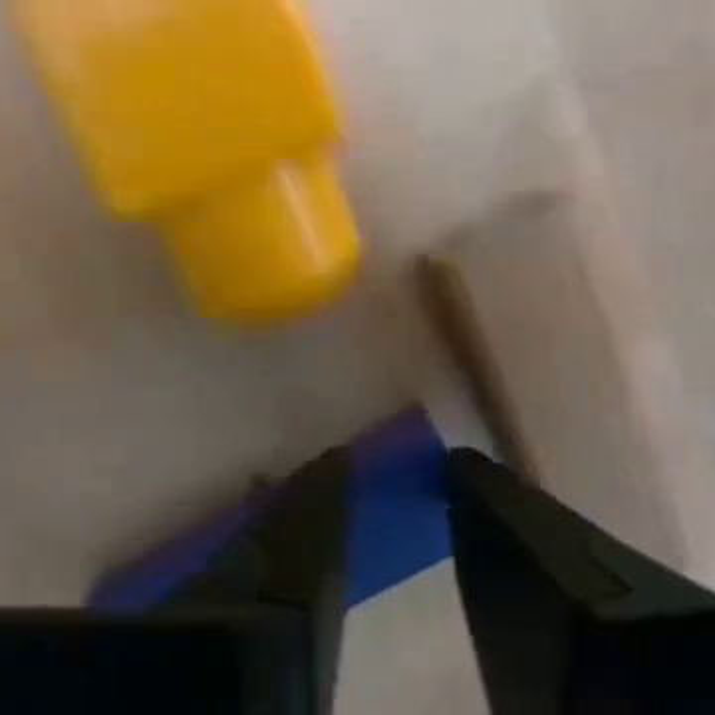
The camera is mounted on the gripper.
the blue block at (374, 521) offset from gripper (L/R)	0.4 centimetres left
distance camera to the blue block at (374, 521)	10.9 centimetres
